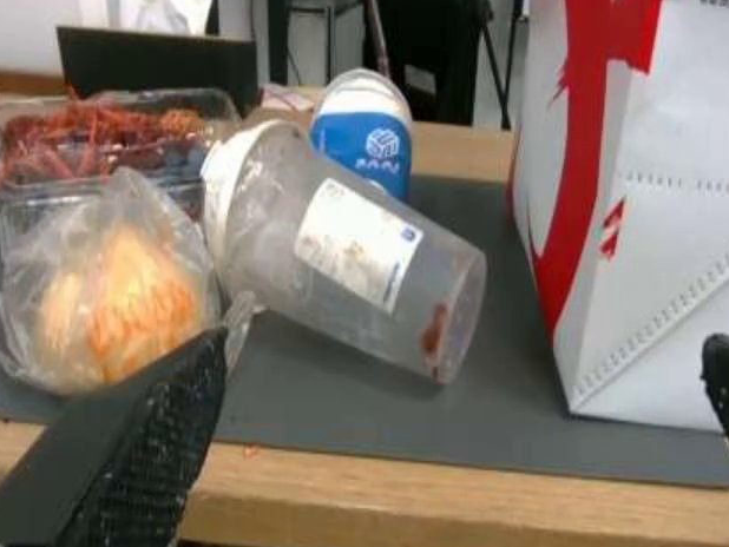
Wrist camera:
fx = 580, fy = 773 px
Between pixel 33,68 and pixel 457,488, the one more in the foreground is pixel 457,488.
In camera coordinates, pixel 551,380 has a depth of 30.8 centimetres.
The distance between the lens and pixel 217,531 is 25.2 centimetres.
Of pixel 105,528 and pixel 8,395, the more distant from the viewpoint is pixel 8,395.
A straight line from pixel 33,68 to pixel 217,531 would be 80.7 centimetres long.
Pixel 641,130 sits 24.3 centimetres from the camera.
